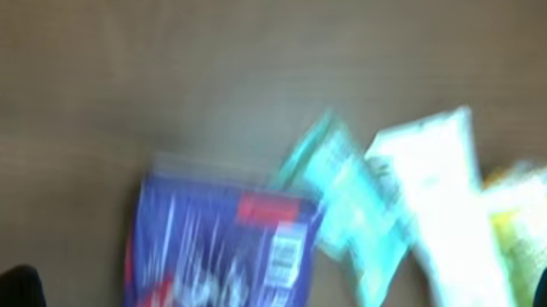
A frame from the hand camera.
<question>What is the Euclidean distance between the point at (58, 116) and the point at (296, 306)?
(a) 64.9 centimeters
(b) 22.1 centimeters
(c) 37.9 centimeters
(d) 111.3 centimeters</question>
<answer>(b)</answer>
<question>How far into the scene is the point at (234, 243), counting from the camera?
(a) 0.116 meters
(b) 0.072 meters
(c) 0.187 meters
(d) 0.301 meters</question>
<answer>(d)</answer>
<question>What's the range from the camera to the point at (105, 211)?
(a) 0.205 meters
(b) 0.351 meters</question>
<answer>(b)</answer>
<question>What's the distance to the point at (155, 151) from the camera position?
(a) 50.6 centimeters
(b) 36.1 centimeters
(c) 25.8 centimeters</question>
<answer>(b)</answer>
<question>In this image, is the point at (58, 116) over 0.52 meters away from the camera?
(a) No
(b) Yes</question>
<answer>(a)</answer>
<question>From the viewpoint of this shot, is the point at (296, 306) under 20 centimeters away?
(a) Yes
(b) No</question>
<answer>(b)</answer>
